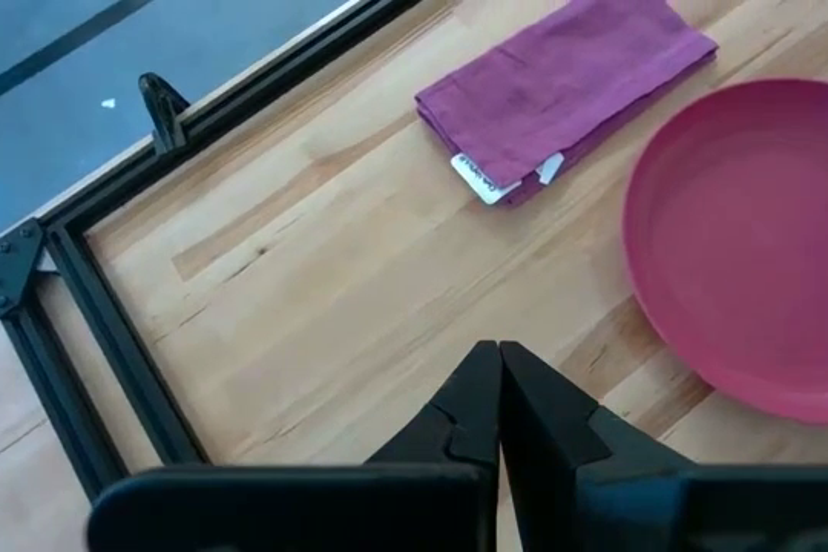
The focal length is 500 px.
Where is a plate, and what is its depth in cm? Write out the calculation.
Pixel: (785, 207)
Edge pixels: (785, 80), (785, 416)
Size in the image = 416 - 80 = 336 px
True size: about 24.8 cm
Distance from the camera = focal length * true size / size in the image = 500 * 24.8 / 336 = 36.9 cm
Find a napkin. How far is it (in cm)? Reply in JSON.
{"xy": [529, 106], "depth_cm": 40.8}
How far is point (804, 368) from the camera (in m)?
0.341
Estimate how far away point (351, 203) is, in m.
0.412
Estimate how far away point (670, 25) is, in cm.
42.0
